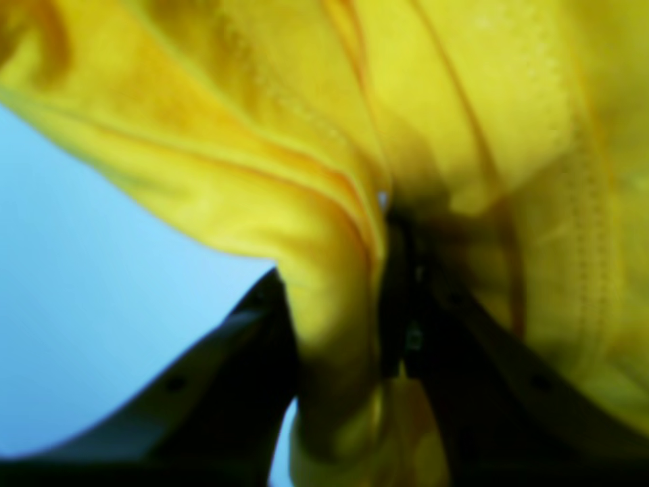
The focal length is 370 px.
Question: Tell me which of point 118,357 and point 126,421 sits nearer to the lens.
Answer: Point 126,421.

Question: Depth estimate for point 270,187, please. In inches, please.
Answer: Roughly 3.7 inches.

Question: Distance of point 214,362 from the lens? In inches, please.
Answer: Roughly 2.6 inches.

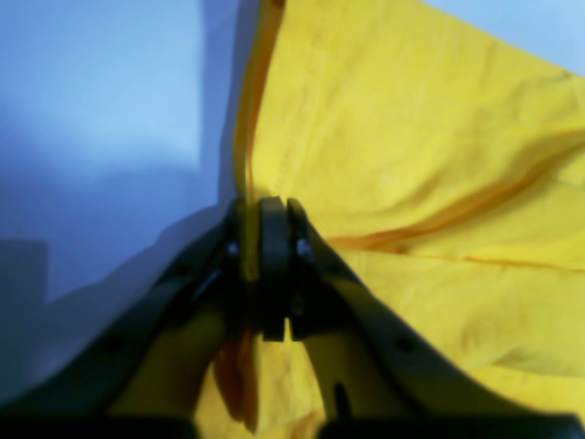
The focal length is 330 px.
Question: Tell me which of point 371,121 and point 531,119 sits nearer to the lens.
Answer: Point 371,121.

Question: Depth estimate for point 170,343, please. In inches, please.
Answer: Roughly 2.6 inches.

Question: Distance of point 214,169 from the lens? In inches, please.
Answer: Roughly 4.8 inches.

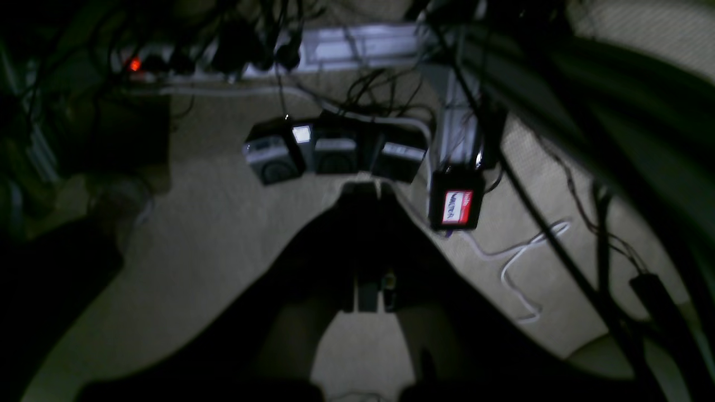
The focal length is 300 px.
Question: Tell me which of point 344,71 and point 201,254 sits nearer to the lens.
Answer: Point 344,71.

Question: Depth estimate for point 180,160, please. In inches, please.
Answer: Roughly 24.8 inches.

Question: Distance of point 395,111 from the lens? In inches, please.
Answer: Roughly 22.8 inches.

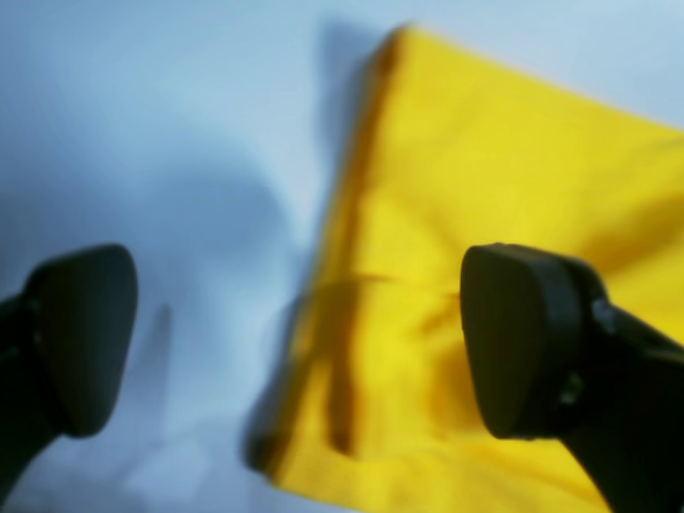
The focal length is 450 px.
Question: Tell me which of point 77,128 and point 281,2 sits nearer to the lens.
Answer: Point 77,128.

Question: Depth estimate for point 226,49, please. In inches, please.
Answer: Roughly 7.2 inches.

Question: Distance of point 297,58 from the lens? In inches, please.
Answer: Roughly 7.4 inches.

